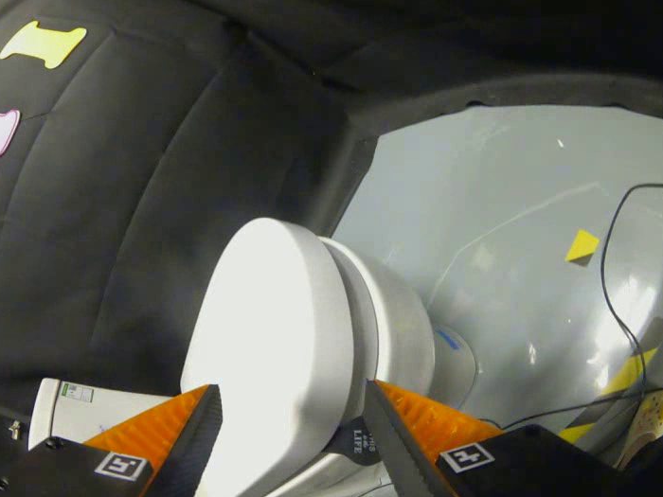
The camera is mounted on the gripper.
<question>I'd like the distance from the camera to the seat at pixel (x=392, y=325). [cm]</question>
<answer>24.8 cm.</answer>
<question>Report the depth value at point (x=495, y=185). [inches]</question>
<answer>23.9 in.</answer>
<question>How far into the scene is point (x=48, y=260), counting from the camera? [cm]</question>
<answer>58.1 cm.</answer>
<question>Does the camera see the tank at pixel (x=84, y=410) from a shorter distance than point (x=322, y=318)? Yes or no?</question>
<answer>No.</answer>
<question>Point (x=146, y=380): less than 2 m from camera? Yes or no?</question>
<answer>Yes.</answer>
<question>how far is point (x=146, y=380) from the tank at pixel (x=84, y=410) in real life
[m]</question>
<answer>0.558 m.</answer>
